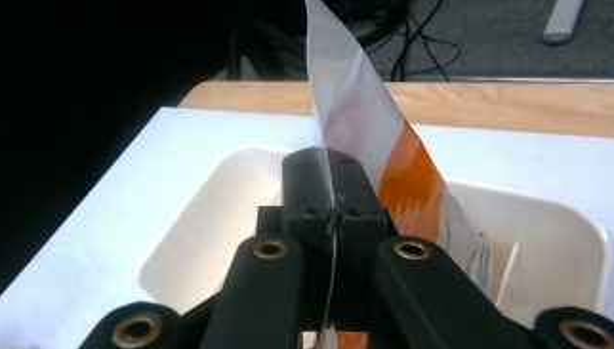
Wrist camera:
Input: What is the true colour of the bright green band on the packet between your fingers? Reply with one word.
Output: Orange
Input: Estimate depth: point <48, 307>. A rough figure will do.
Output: 419 millimetres
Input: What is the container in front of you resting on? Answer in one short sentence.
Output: It is resting on a white sheet-like surface on top of a wood-coloured table.
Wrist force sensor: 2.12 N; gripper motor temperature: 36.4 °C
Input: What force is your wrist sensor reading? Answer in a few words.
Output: 2.12 N
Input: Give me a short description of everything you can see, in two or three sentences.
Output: My black gripper fingers are closed around a thin, shiny packet with printing on it. Behind and below them is a pale, shallow container with rounded corners. Some dark cables lie in the background, and the upper left of the view is very dark.
